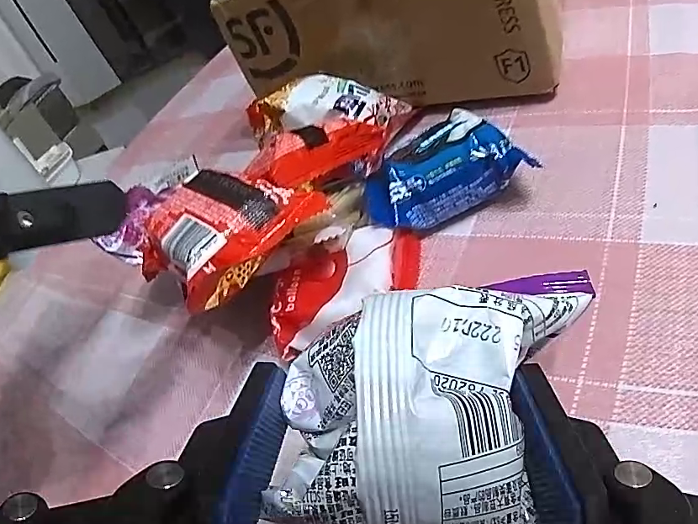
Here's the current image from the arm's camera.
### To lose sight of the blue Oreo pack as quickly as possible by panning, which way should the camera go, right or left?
Left.

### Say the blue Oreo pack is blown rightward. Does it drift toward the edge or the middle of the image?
The edge.

